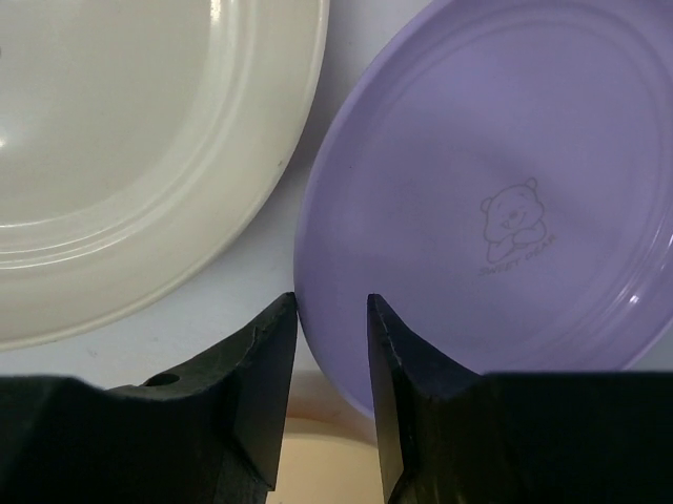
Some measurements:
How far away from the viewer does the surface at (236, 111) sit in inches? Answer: Approximately 4.9 inches.
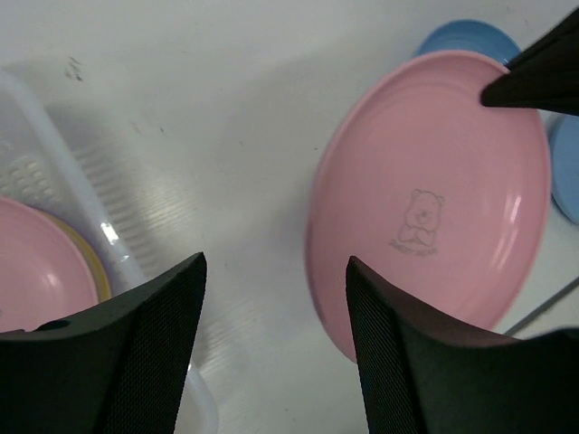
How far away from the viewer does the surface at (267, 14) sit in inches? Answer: Approximately 16.0 inches.
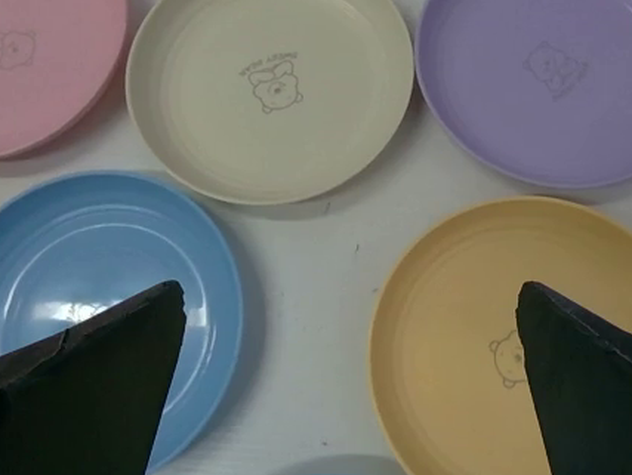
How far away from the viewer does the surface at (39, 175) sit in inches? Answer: Approximately 16.7 inches.
